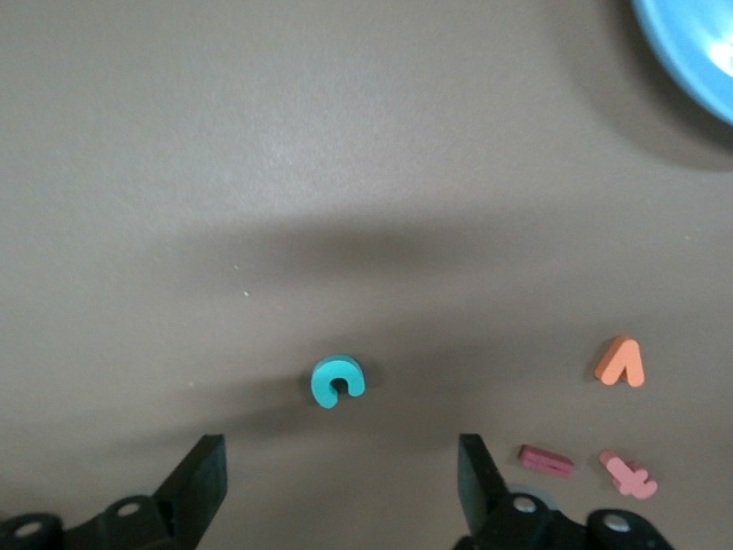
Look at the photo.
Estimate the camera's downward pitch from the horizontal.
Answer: 80°.
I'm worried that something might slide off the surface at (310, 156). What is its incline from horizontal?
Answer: 0°.
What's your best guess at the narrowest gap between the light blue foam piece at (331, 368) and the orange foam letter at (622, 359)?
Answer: 11.5 cm.
